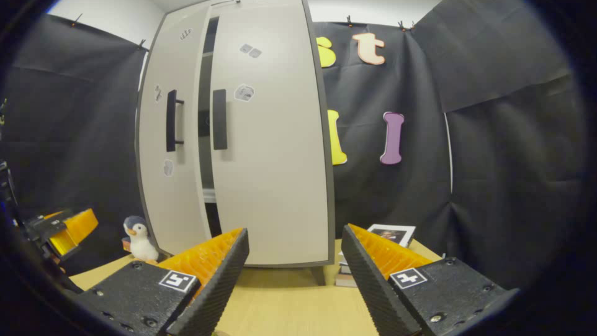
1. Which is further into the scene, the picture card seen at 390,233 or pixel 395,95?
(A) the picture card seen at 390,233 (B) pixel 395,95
B
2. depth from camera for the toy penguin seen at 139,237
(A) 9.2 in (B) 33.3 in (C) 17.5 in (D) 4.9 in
C
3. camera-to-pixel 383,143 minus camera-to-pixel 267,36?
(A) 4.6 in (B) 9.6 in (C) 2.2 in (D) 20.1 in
D
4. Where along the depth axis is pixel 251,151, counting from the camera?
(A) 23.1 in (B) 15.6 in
B
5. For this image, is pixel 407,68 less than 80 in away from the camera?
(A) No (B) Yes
B
